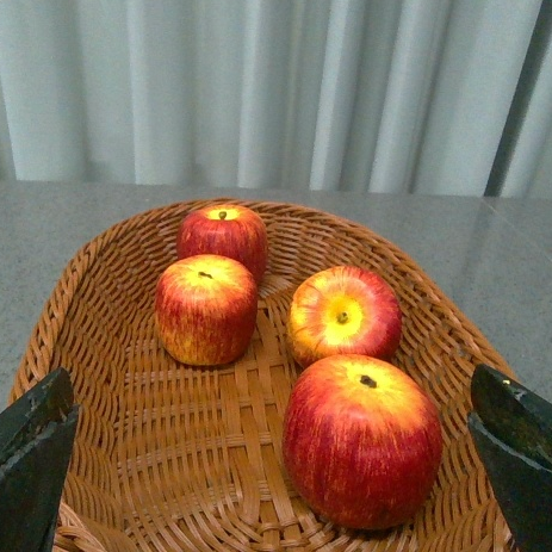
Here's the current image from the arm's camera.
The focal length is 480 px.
**Question:** How far laterally do the gripper fingers have to travel to be aligned with the apple at (361, 441)?
**Answer:** 1.9 inches to the right.

**Question:** How far in front of the tool tip does the apple at (361, 441) sit along the approach axis, ignoring sideways offset?
**Answer:** 2.0 inches.

**Question:** need the TCP aimed at the apple at (361, 441), camera frame up or down?
**Answer:** Down.

